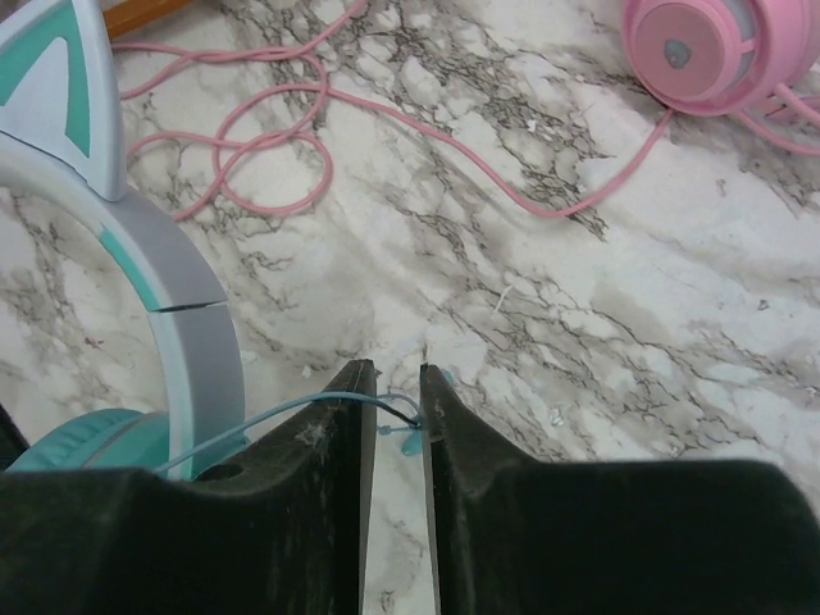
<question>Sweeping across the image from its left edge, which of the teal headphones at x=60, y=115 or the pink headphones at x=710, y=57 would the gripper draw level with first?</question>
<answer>the teal headphones</answer>
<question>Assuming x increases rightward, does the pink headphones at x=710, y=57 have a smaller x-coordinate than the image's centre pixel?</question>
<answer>no</answer>
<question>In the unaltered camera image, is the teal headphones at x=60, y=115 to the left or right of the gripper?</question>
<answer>left</answer>
